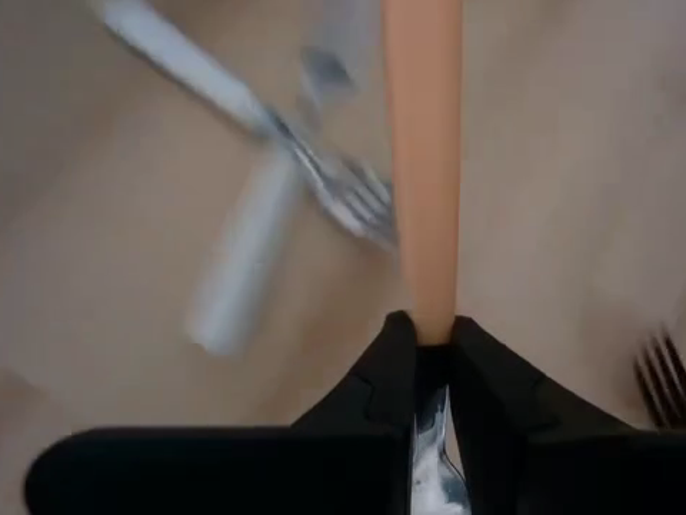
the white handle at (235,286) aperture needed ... 0.9 in
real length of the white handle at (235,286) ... 3.4 in
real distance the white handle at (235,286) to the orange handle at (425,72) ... 5.2 in
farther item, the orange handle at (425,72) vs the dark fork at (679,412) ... the dark fork
